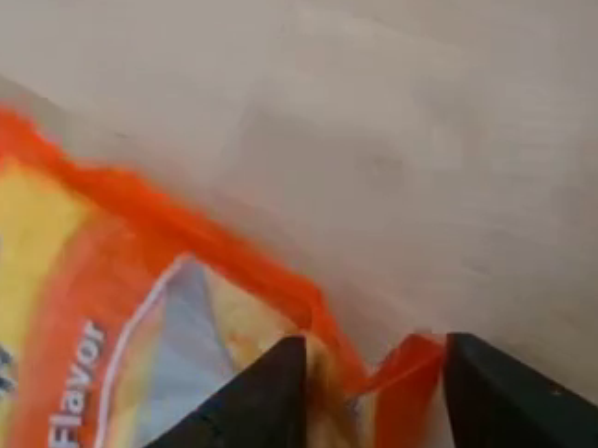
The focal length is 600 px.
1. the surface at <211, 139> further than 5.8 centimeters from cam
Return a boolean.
True
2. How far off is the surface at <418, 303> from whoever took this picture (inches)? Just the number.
4.4
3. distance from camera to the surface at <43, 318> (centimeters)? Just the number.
11.3
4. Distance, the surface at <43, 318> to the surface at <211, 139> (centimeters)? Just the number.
5.3
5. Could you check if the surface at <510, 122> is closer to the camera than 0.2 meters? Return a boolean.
True
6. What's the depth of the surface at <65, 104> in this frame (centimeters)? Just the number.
16.2
